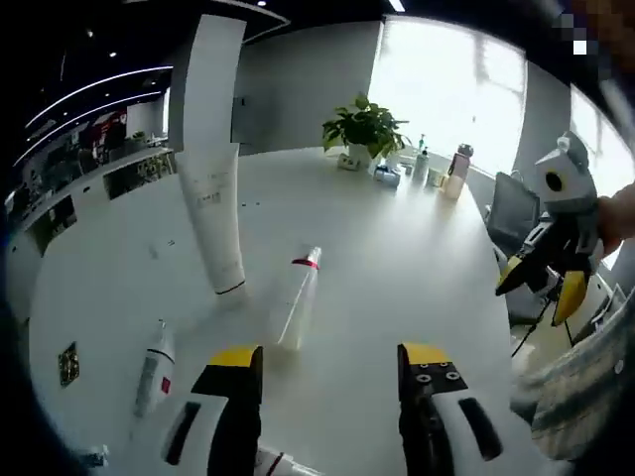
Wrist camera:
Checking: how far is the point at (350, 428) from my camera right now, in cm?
roughly 13.6 cm
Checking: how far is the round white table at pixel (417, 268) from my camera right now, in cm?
roughly 34.6 cm
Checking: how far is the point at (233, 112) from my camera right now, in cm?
roughly 260.8 cm
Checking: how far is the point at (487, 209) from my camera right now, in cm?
roughly 120.7 cm
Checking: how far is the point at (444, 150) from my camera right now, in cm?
roughly 172.7 cm
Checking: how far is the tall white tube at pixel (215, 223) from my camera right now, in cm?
roughly 17.0 cm
